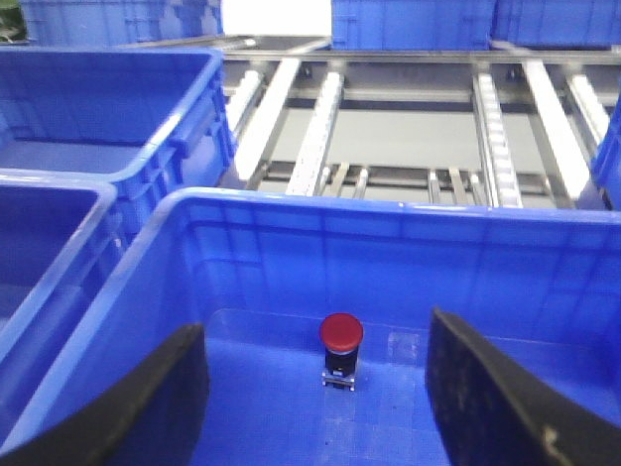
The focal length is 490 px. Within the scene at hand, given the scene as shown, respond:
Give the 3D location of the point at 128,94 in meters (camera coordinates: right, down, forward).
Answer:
(-0.283, -0.215, 0.756)

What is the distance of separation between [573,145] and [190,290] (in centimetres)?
60.9

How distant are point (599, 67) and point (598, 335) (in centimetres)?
68.3

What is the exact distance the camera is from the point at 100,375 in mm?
342

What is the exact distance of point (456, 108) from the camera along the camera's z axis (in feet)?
3.302

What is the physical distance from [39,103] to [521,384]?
2.916 ft

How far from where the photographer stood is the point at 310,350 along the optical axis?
503 mm

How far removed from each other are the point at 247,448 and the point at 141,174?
280mm

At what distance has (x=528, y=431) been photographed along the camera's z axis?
70 millimetres

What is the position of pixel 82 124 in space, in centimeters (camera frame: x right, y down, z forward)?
(-37.8, -18.0, 81.0)

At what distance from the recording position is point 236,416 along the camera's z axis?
0.455m

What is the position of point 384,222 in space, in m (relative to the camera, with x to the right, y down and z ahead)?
(0.064, -0.009, 0.424)

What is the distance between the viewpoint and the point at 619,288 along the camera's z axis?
431 mm

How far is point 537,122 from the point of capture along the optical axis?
2.804 ft

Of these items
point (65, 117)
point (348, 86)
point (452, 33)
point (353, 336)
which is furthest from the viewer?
point (452, 33)

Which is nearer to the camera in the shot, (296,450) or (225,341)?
(296,450)

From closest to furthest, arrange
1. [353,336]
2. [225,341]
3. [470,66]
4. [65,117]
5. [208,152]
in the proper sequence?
[353,336] → [225,341] → [208,152] → [65,117] → [470,66]

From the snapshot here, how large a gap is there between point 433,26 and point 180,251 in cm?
111.3

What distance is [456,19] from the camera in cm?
128.1

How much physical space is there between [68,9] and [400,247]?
4.638 feet

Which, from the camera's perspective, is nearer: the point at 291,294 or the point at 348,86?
the point at 291,294

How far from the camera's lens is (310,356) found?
1.635 ft

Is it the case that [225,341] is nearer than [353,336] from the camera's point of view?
No
